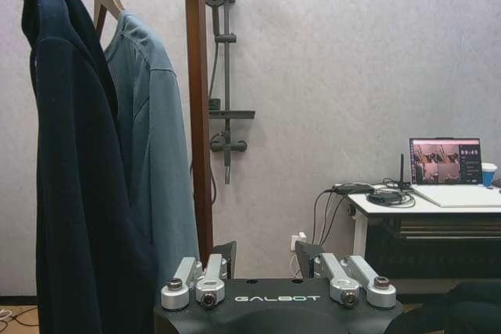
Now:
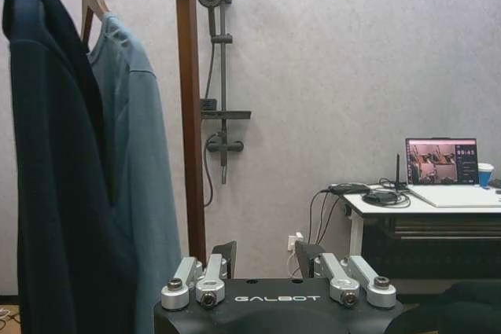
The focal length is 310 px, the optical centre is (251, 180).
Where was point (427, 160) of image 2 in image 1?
[431, 160]
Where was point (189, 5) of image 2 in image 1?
[198, 3]
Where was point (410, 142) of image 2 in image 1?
[413, 142]
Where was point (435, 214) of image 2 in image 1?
[440, 214]
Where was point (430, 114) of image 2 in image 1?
[433, 114]
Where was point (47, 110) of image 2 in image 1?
[73, 109]
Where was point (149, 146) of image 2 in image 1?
[169, 146]
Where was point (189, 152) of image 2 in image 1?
[198, 151]
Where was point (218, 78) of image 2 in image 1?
[221, 78]
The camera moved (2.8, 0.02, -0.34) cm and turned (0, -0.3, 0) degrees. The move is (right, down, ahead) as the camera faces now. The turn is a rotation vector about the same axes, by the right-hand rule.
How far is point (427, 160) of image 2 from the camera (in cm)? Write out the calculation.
In image 1: (431, 160)
Lens distortion: small
Corrected for the turn = (431, 160) rotated by (0, 0.3, 0) degrees = (433, 160)
Parallax in x = 433 - 427 = 6 px, too small to triangulate
Depth ≈ 146.2 cm
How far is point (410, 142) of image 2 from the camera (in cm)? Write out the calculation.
In image 1: (413, 142)
Lens distortion: small
Corrected for the turn = (413, 142) rotated by (0, 0.3, 0) degrees = (415, 142)
Parallax in x = 415 - 410 = 5 px, too small to triangulate
Depth ≈ 146.6 cm
